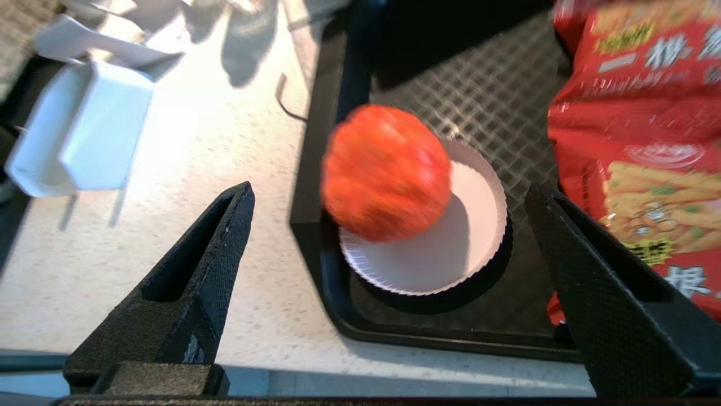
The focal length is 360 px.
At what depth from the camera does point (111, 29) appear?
0.48 meters

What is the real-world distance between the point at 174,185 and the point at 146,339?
1.169 ft

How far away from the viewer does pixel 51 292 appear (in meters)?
0.39

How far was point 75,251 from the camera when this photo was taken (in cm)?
40.3

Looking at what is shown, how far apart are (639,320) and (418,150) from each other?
0.14 m

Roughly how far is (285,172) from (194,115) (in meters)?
0.15

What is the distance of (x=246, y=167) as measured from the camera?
35.5cm

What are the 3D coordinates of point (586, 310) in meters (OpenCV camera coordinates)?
(0.055, 0.027, 0.088)

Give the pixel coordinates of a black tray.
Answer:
[333,169]

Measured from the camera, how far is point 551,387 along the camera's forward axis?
0.687ft

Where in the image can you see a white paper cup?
[450,254]

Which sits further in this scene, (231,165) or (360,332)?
(231,165)

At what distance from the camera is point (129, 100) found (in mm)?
420

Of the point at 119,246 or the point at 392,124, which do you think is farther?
the point at 119,246

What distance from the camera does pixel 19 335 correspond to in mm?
387

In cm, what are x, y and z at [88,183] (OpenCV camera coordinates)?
(-28.9, -2.0, 38.2)

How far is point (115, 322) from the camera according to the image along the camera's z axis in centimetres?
6.9

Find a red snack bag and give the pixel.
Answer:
[636, 124]

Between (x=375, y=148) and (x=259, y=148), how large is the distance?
0.19 m

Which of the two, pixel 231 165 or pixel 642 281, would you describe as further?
pixel 231 165
